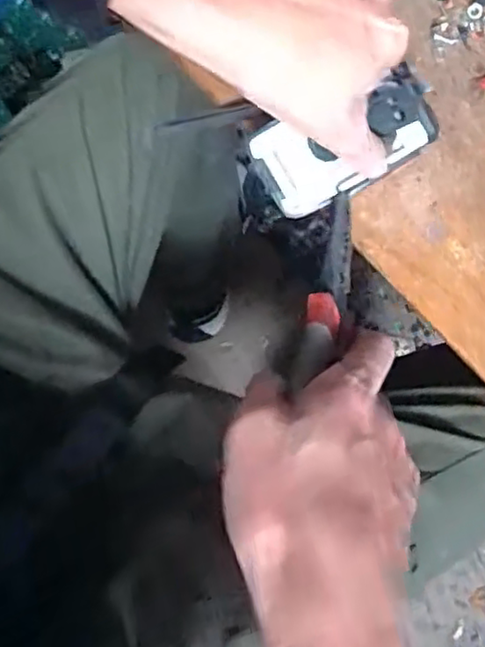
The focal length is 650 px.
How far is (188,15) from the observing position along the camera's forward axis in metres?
0.250

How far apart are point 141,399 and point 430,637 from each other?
69.2 cm

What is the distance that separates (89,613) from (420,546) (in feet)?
0.727

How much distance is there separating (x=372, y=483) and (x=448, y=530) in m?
0.262

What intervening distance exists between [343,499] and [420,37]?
10.66 inches

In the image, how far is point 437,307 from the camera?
1.176ft

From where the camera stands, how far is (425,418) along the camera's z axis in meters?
0.529

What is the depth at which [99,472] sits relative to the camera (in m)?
0.516

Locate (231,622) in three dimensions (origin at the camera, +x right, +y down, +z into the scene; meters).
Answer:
(0.001, 0.190, 0.502)

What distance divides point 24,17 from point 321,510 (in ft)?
3.404

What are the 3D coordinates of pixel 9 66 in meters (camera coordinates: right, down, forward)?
(-0.373, -0.422, 1.087)

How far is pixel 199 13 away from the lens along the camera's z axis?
9.89 inches

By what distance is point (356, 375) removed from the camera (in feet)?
0.988

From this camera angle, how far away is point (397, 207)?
365 millimetres

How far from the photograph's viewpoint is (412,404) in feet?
1.771

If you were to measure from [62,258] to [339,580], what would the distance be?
0.385m

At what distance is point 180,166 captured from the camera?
24.22 inches

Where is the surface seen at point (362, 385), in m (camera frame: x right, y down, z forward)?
(0.055, 0.026, 0.300)
